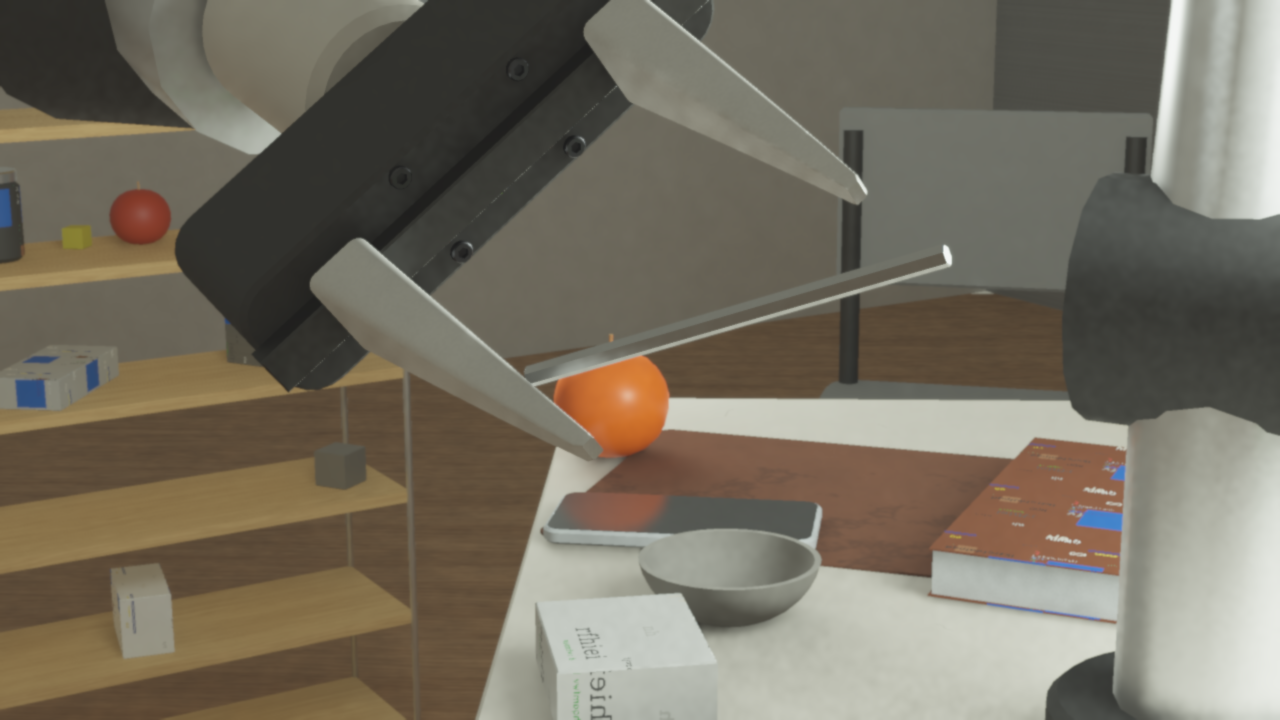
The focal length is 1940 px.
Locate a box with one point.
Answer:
(625, 659)

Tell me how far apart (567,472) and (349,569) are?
1.72 metres

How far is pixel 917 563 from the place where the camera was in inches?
39.14

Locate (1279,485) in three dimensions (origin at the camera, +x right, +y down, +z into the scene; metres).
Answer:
(0.226, 0.044, 0.685)

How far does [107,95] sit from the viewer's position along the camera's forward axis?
55.4 cm

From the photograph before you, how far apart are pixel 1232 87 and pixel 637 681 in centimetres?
33.0

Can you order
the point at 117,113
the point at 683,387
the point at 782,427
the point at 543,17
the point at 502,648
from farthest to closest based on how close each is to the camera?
1. the point at 683,387
2. the point at 782,427
3. the point at 502,648
4. the point at 117,113
5. the point at 543,17

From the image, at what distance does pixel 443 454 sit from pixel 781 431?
2863 millimetres

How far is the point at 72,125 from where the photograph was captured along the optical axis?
7.475 feet

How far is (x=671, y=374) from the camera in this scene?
4726 mm

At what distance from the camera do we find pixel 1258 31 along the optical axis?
26.35 inches

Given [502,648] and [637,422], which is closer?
[502,648]

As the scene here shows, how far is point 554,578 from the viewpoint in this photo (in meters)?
0.98

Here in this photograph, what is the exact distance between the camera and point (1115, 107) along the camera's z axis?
515.4cm

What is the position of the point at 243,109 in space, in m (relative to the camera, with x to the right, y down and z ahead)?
(-0.106, -0.067, 0.517)

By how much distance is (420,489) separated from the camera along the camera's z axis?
3.82 metres

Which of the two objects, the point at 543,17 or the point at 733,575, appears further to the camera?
the point at 733,575

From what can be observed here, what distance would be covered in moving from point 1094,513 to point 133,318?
3.66 metres
